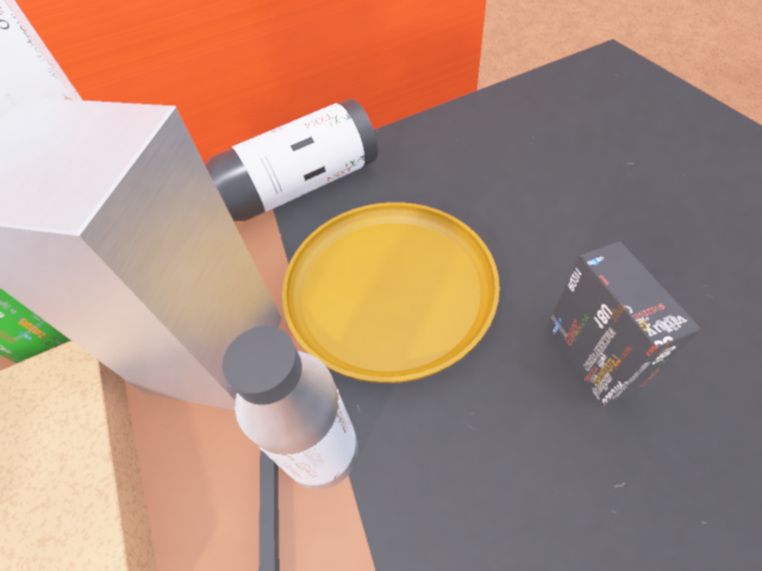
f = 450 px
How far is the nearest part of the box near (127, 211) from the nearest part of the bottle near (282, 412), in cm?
3.7
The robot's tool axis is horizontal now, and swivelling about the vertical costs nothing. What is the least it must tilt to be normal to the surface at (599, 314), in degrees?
0
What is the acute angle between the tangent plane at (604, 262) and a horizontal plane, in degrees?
0
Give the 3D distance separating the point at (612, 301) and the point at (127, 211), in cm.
24.4
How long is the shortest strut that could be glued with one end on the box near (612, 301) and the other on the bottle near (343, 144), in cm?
21.8
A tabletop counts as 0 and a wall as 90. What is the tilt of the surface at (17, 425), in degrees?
0
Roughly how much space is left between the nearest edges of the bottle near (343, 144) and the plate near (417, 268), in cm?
4.3
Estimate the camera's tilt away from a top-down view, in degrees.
35
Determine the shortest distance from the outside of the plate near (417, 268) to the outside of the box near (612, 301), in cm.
3.9
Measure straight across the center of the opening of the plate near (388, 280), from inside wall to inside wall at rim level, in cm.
16.1
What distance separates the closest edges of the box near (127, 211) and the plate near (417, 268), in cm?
0.5
